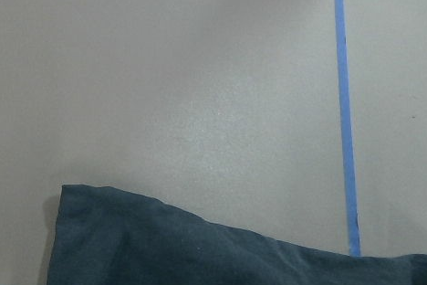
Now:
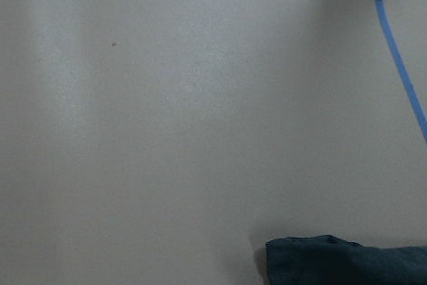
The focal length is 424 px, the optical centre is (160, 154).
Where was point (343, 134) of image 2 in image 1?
[247, 52]
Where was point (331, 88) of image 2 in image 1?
[253, 6]
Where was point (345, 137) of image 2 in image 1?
[248, 55]
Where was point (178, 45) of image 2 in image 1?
out of view
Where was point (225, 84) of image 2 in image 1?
out of view
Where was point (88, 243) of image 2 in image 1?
out of view
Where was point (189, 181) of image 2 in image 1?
[46, 27]
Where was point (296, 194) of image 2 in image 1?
[167, 85]
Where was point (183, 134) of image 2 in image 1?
out of view
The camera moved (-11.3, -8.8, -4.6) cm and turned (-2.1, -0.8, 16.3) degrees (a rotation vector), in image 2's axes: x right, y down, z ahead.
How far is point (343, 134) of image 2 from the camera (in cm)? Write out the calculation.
Same point in image 1: (247, 52)
Lens distortion: small
Without the rotation = (247, 52) rotated by (2.1, 0.8, -16.3) degrees = (219, 14)
Disparity in x = 219 - 343 = -124 px
Pixels from centre = 219 - 160 = 59 px
Depth = (focal length · move right - pixels from centre · move ahead) / disparity = (424 · (-11.3) - 59 · (-4.6)) / (-124) = (-4791.2 - (-271.4)) / (-124) = -4519.8 / (-124) = 36.5 cm
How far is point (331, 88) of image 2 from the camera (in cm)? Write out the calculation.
Same point in image 1: (253, 6)
Lens distortion: small
Without the rotation = (253, 6) rotated by (2.1, 0.8, -16.3) degrees = (212, -33)
Disparity in y = -33 - 88 = -121 px
Pixels from centre = -33 - 154 = -187 px
Depth = (focal length · move down - pixels from centre · move ahead) / disparity = (424 · (-8.8) - (-187) · (-4.6)) / (-121) = (-3731.2 - 860.2) / (-121) = -4591.4 / (-121) = 37.9 cm
